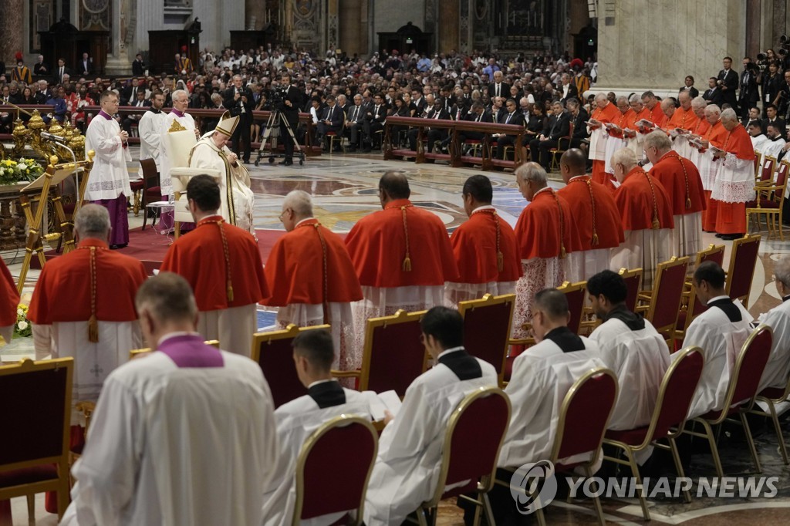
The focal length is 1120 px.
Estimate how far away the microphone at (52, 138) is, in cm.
1129.7
